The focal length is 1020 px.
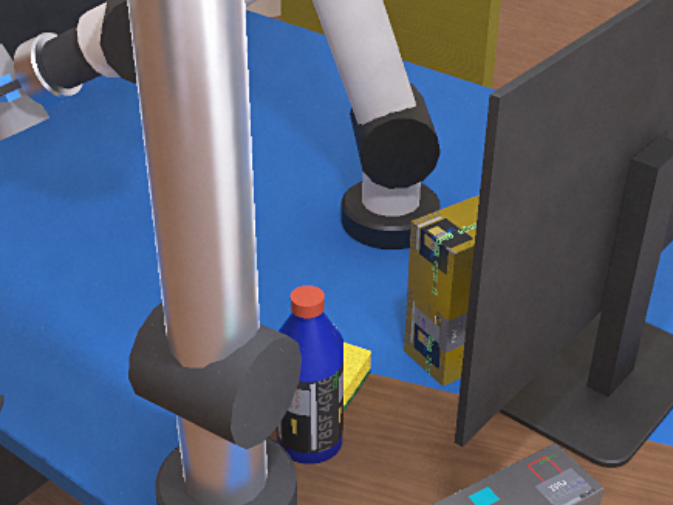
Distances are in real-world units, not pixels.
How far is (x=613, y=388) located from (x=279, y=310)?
1.237ft

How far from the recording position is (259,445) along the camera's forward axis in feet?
2.86

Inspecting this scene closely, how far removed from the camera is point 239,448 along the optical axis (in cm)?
85.0

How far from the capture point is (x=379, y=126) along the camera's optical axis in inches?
46.04

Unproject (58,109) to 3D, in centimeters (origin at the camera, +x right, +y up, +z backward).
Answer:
(-42.7, 21.9, -156.4)

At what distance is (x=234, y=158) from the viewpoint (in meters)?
0.70

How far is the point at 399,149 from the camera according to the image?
1.19 meters

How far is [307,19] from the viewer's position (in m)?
2.91

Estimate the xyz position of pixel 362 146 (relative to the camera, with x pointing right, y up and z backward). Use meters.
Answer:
(0.030, 0.123, -1.183)

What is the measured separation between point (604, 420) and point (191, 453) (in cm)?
41.7

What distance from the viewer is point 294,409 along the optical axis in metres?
0.94

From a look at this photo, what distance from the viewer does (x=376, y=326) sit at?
3.756 feet

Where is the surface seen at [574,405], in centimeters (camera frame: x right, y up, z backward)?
(24.0, -15.4, -102.9)

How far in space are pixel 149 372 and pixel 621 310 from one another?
45.4 cm

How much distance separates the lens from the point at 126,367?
1087mm
